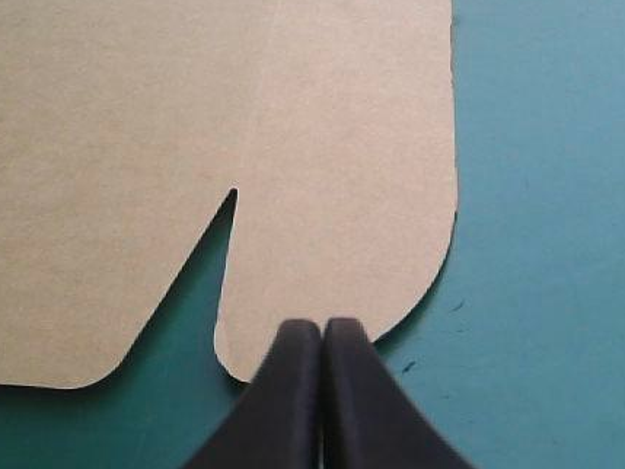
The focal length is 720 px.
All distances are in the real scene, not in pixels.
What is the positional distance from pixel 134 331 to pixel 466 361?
0.426 feet

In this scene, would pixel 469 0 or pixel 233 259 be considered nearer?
pixel 233 259

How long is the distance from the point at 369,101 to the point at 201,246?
11.6cm

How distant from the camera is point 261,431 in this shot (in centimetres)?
8.6

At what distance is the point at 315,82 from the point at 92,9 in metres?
0.15

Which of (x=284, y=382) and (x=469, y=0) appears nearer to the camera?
(x=284, y=382)

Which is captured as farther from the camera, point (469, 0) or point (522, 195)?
point (469, 0)

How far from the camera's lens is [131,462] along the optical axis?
10.32 inches

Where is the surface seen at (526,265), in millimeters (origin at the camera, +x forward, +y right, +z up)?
(299, 88, -13)

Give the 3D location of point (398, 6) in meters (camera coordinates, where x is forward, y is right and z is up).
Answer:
(0.403, 0.049, 0.130)

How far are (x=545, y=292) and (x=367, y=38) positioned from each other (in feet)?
0.57

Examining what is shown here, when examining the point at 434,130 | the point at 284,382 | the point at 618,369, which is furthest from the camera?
the point at 434,130

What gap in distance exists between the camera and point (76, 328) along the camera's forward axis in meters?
0.29

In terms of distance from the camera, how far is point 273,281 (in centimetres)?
30.1

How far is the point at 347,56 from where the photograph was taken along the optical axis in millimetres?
381

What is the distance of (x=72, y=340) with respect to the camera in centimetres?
28.9

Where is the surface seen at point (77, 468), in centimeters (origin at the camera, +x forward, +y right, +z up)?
(26.1, -8.2, -8.2)

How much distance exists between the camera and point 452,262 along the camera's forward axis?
0.30m

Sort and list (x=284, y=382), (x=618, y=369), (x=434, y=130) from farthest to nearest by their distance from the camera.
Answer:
(x=434, y=130) → (x=618, y=369) → (x=284, y=382)

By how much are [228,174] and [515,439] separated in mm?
167

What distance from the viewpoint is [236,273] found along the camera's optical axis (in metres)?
0.30

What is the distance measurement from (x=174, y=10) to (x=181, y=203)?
14.5 centimetres

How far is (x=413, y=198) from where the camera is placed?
322 millimetres
